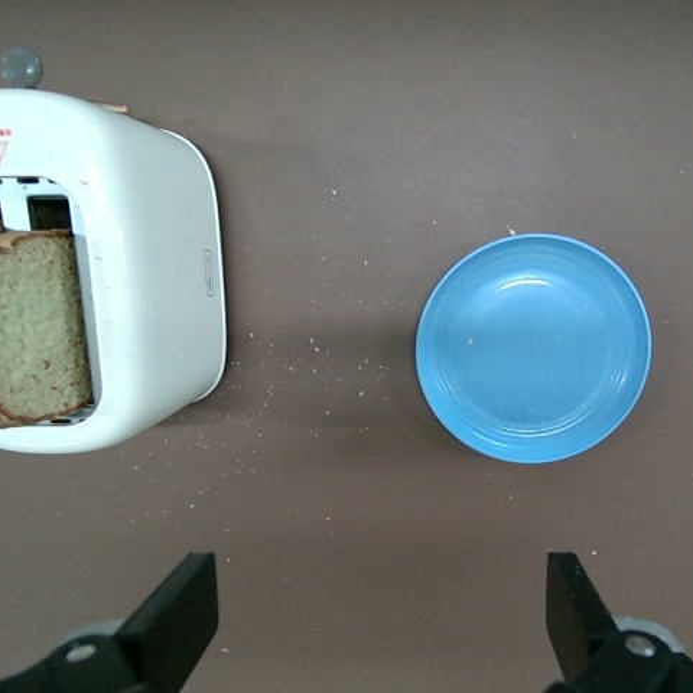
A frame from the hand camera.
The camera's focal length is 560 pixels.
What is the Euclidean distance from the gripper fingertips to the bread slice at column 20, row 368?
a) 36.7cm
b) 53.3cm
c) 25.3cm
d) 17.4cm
c) 25.3cm
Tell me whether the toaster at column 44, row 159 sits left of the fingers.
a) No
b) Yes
b) Yes
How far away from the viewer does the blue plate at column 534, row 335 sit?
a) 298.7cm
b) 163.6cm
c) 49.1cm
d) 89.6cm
c) 49.1cm
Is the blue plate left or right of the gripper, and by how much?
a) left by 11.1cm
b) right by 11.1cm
b) right by 11.1cm
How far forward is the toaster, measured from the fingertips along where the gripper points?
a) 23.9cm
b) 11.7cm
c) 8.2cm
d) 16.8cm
d) 16.8cm
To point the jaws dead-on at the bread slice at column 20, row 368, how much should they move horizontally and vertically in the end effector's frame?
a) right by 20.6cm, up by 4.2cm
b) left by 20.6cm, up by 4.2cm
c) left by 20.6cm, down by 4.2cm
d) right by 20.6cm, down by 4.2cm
b) left by 20.6cm, up by 4.2cm
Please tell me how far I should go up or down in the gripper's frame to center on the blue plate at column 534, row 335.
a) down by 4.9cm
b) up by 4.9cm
b) up by 4.9cm
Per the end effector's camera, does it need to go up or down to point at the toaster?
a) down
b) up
b) up
